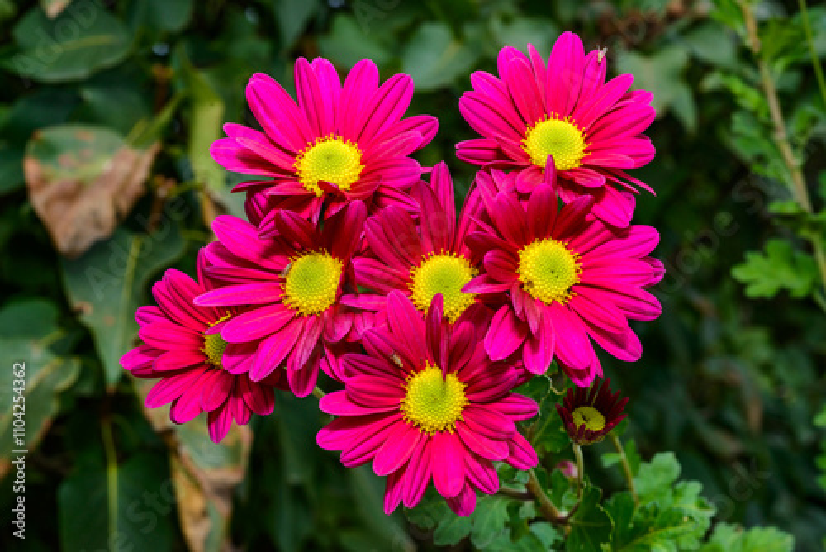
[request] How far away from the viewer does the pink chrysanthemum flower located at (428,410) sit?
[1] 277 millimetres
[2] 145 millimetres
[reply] 1
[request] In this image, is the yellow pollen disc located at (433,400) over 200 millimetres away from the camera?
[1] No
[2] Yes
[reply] 2
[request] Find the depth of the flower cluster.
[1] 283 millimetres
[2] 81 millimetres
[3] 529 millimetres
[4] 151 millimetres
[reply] 1
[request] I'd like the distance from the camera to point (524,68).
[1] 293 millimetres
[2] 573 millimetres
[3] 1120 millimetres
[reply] 1
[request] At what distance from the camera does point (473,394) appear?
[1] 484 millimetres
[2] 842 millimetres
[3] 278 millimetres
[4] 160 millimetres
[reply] 3
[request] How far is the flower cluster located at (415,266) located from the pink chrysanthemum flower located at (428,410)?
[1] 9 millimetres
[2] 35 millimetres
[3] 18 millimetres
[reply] 2
